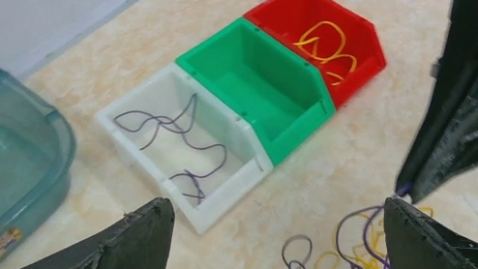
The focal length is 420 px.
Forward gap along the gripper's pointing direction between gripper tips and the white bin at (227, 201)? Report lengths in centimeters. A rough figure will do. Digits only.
19

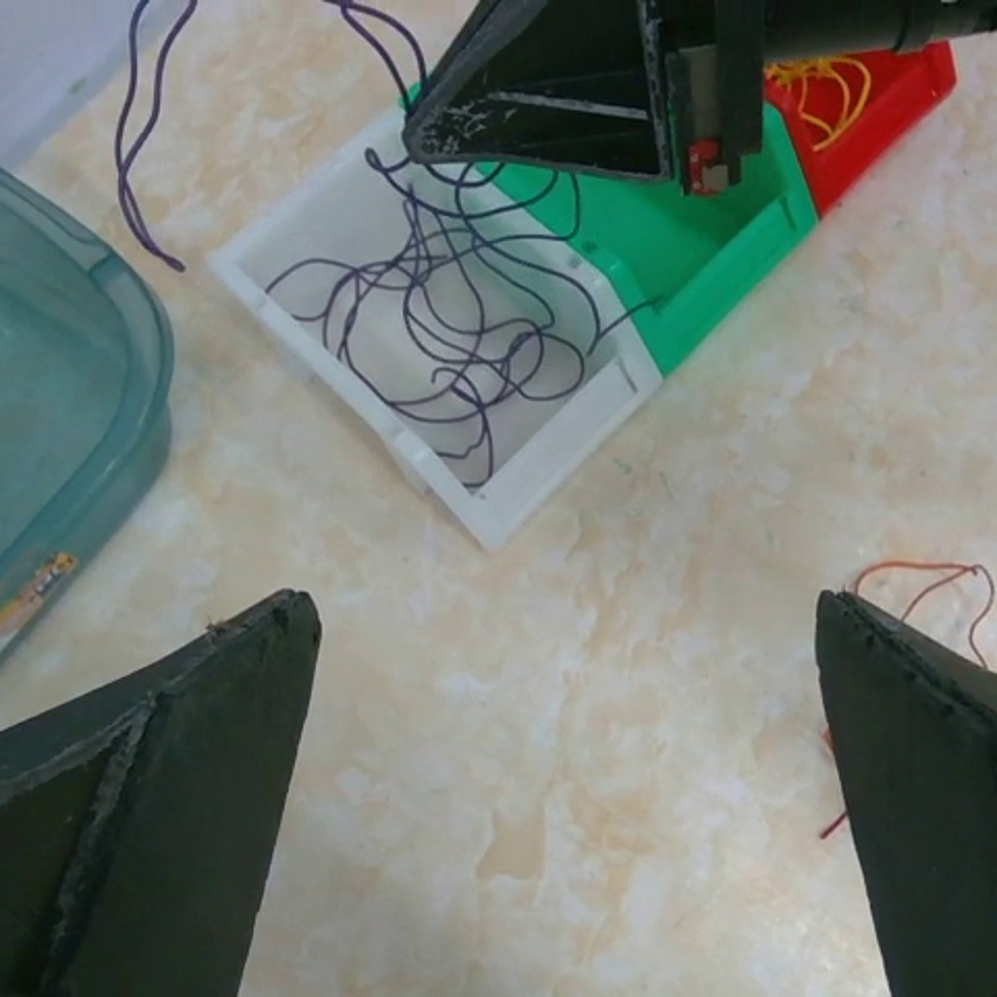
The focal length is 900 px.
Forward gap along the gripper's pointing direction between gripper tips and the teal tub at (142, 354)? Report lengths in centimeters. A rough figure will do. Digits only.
22

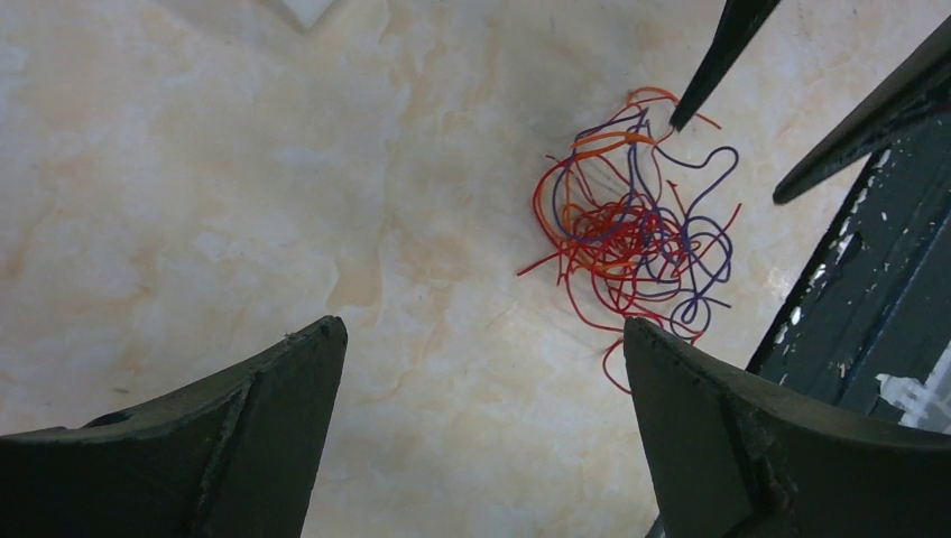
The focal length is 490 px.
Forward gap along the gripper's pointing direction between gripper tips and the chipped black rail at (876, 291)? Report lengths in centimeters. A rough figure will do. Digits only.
12

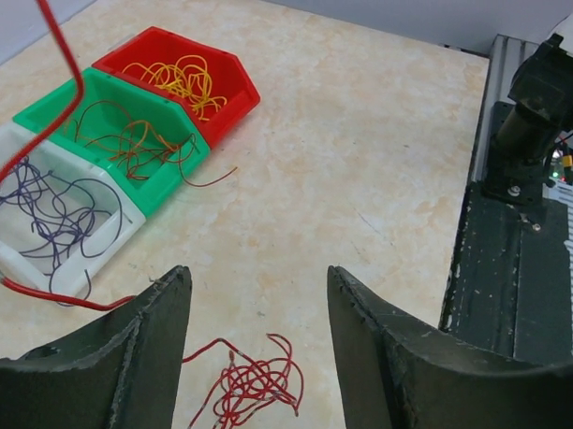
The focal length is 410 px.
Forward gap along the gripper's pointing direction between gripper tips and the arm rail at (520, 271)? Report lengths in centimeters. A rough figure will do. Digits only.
16

